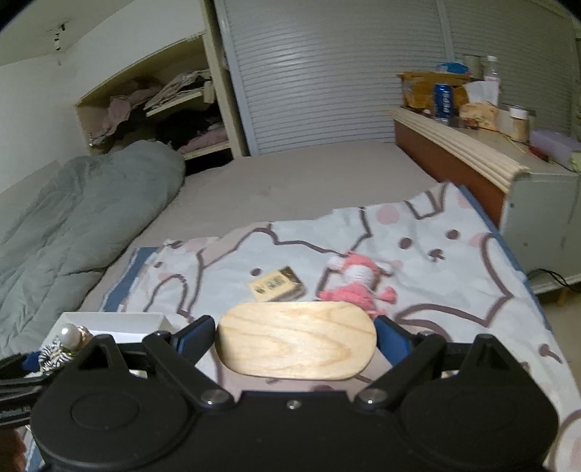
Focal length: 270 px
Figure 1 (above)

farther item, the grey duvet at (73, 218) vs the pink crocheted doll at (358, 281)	The grey duvet
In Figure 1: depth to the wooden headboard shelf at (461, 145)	16.8 inches
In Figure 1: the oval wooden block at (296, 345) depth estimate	4.6 inches
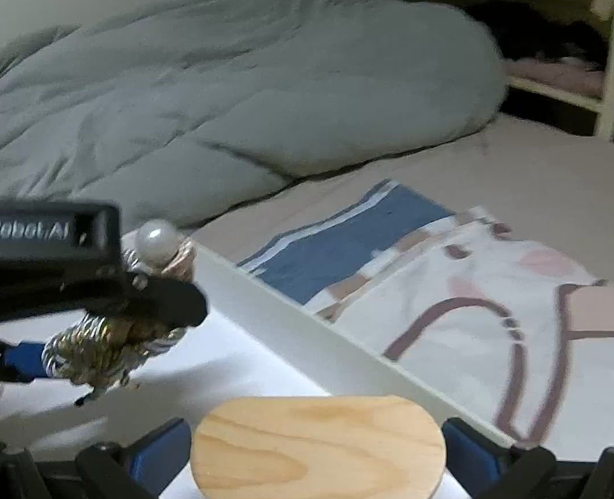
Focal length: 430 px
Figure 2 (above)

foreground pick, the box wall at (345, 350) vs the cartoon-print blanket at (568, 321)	The box wall
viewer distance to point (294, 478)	4.2 inches
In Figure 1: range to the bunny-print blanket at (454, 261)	14.2 inches
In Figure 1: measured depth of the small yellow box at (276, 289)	15.5 inches
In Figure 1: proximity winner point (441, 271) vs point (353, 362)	Point (353, 362)
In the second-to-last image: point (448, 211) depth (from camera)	16.9 inches
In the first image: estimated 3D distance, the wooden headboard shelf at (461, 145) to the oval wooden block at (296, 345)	20.1 inches
